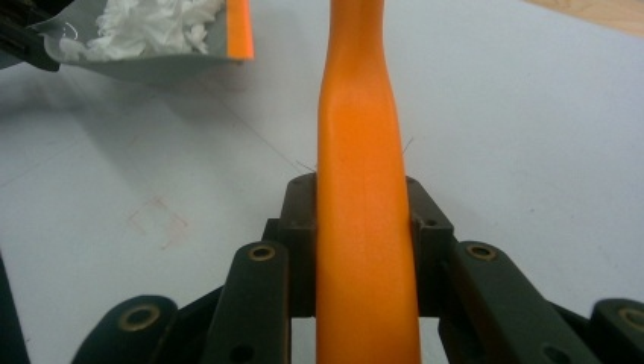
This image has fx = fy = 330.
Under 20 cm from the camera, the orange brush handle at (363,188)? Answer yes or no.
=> yes
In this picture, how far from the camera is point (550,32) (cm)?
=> Maybe 30.3 cm.
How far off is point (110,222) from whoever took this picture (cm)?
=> 24.2 cm, roughly.
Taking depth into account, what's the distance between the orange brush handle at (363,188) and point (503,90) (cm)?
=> I get 24.6 cm.
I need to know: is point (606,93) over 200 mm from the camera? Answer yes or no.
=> yes
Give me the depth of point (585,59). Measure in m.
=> Point (585,59) sits about 0.278 m away.
